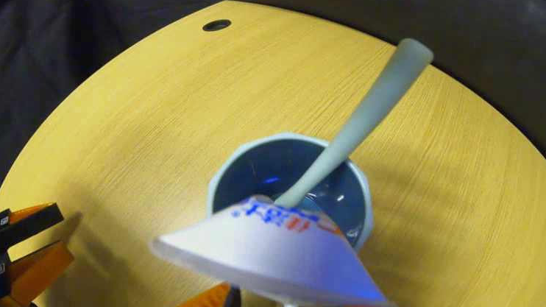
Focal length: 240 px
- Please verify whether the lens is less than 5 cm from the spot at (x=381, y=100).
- no
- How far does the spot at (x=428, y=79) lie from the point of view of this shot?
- roughly 27.2 cm
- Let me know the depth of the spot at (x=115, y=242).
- roughly 19.5 cm
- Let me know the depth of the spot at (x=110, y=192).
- roughly 22.6 cm
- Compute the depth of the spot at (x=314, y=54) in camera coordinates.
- roughly 30.4 cm
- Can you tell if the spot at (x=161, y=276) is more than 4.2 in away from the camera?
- yes
